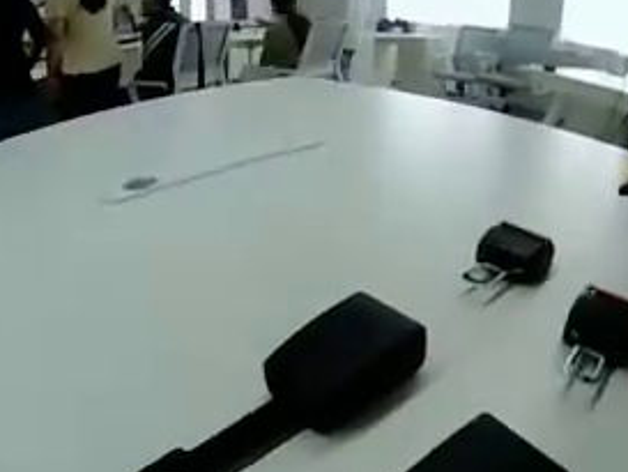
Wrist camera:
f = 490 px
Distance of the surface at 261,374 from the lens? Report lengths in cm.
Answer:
24.6 cm
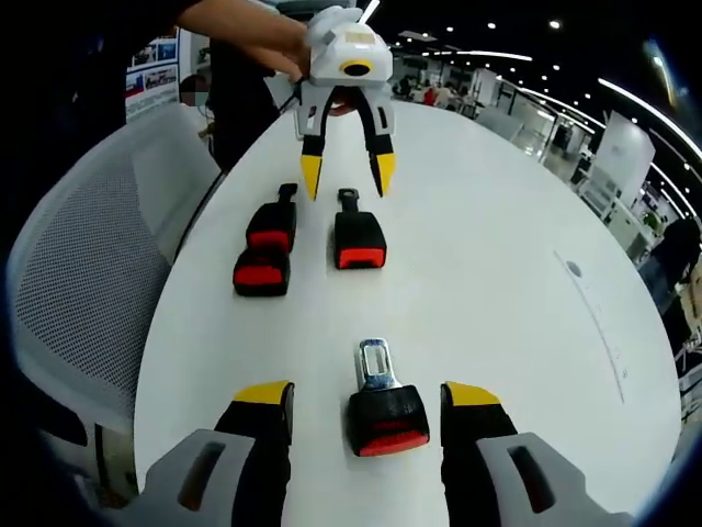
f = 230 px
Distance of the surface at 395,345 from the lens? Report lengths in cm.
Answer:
18.9 cm
